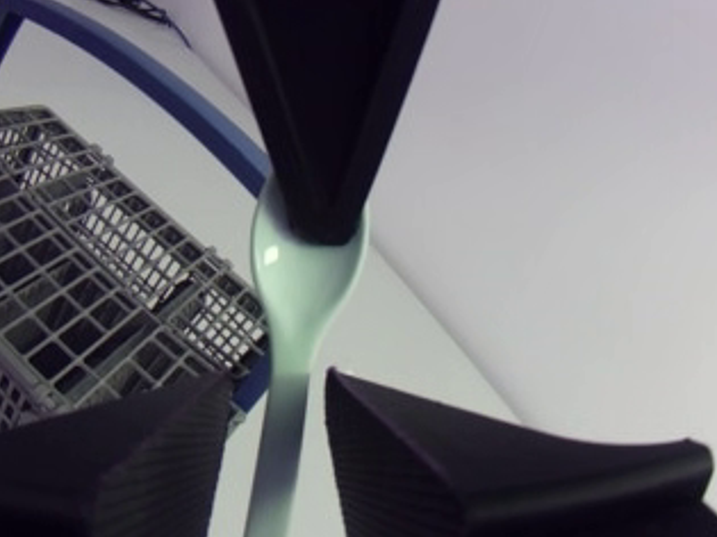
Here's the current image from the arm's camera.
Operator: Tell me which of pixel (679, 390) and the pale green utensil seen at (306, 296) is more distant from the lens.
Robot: pixel (679, 390)
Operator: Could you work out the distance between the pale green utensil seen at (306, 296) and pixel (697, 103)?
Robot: 685 mm
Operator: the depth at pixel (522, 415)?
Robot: 721 mm
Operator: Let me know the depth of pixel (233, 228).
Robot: 562 mm
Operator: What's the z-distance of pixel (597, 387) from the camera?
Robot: 666 mm
